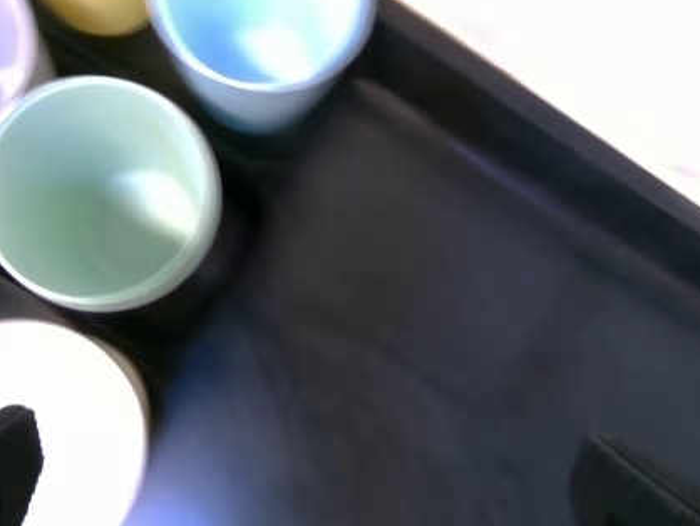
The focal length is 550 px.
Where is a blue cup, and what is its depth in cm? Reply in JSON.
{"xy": [260, 10], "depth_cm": 21.6}
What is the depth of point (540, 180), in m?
0.28
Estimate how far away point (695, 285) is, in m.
0.30
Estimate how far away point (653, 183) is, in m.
0.24
